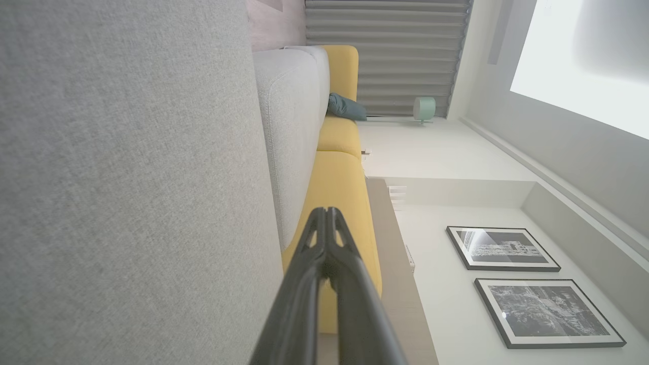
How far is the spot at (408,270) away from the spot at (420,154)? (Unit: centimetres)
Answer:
approx 161 centimeters
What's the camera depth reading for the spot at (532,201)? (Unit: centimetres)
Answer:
I'd estimate 205 centimeters.
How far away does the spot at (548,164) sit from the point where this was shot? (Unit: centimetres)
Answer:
Roughly 214 centimeters from the viewpoint.
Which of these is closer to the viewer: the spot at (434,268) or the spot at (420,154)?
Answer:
I'd say the spot at (434,268).
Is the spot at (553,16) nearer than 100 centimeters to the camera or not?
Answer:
No.
